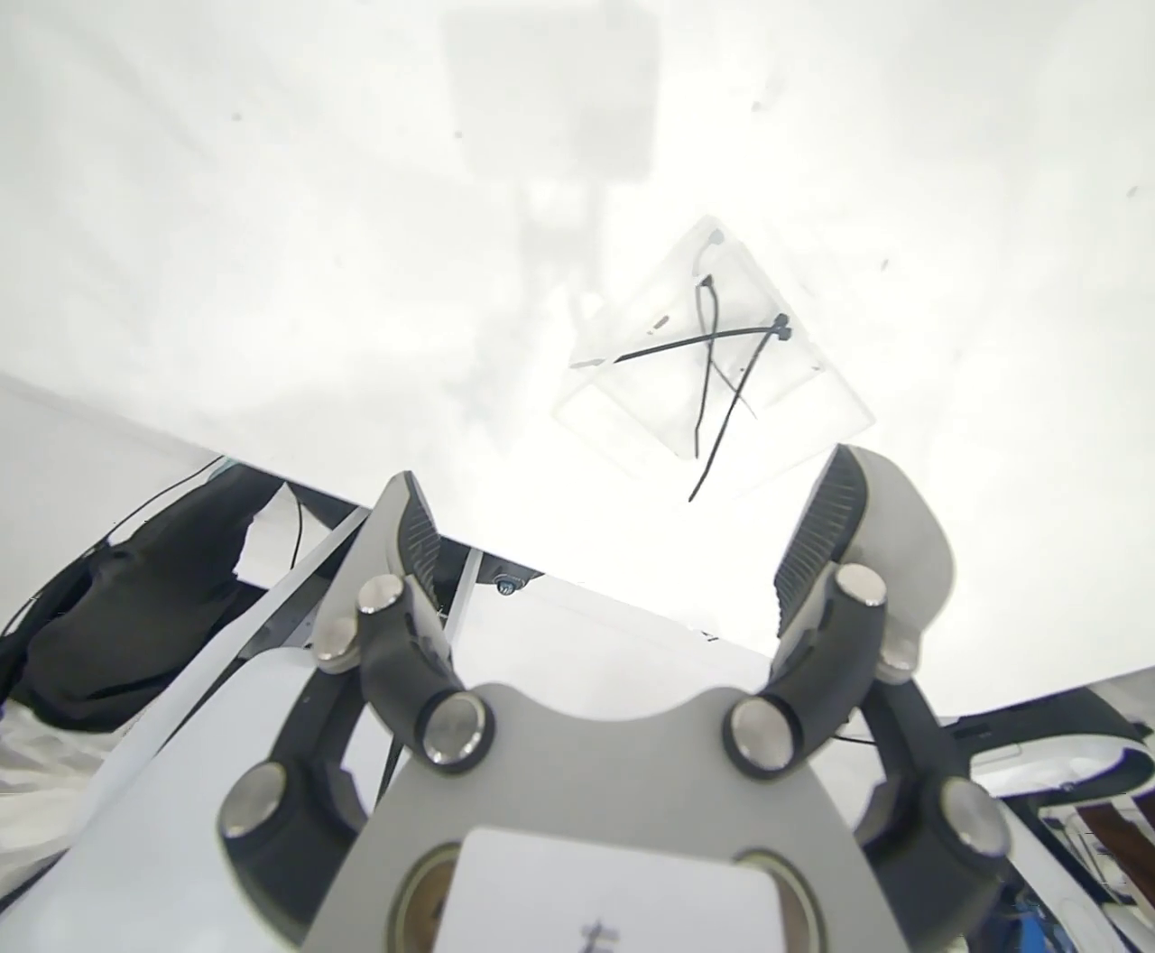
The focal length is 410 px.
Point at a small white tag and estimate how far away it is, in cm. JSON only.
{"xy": [523, 892], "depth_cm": 4.2}
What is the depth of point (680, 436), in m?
0.216
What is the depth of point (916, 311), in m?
0.168
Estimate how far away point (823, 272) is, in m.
0.161
